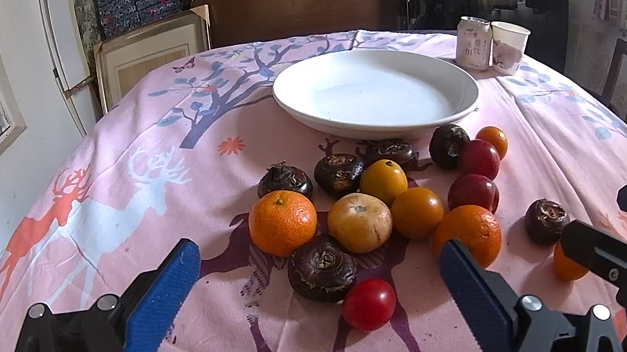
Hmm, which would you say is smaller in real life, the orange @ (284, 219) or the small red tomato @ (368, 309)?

The small red tomato.

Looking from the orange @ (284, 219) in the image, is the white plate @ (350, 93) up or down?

Up.

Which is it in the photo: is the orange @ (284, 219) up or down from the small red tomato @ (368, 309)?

Up.

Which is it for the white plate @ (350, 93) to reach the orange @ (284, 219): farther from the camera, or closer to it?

Closer.

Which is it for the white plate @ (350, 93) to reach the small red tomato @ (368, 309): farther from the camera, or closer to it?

Closer.

